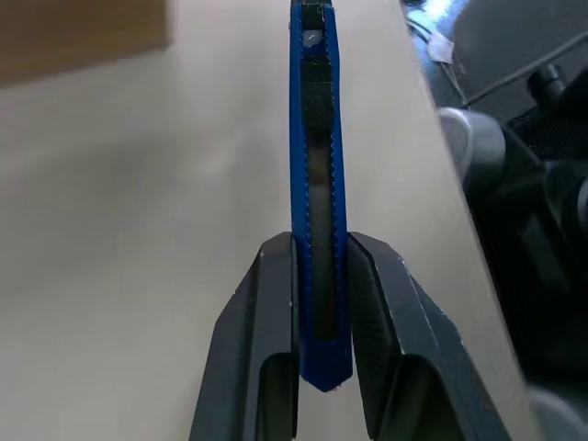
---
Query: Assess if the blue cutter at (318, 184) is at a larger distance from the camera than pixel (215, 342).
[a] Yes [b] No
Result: a
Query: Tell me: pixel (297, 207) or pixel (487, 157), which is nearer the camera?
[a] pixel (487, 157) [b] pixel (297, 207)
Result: b
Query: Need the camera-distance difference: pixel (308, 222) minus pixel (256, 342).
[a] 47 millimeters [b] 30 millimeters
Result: b
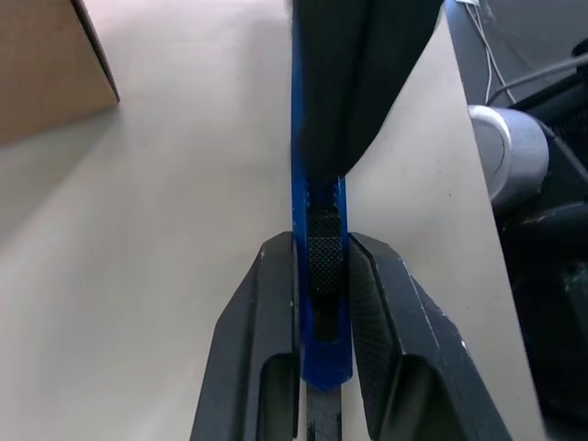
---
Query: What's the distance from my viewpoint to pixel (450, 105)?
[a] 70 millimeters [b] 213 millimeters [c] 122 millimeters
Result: c
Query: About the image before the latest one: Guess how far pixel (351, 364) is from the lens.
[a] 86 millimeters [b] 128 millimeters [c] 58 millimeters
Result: a
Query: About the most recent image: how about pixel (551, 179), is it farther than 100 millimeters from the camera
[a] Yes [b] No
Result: a
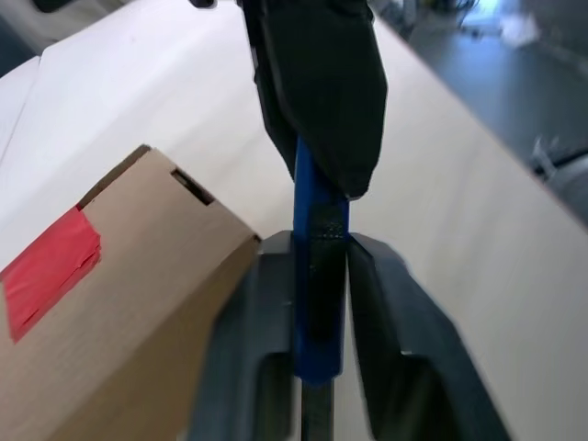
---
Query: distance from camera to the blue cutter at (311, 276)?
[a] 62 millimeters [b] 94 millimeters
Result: b
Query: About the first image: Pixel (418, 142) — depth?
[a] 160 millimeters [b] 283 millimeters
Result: a
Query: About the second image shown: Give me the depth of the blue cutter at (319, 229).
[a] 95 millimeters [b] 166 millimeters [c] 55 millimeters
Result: a
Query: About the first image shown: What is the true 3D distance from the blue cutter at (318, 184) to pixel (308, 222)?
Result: 11 millimeters
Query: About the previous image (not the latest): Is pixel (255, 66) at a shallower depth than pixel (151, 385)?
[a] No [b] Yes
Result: a
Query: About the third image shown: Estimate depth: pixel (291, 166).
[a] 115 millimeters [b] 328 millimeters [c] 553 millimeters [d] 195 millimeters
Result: a
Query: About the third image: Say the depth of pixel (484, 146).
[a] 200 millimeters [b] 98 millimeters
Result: a
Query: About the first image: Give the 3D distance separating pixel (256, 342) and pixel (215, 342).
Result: 8 millimeters
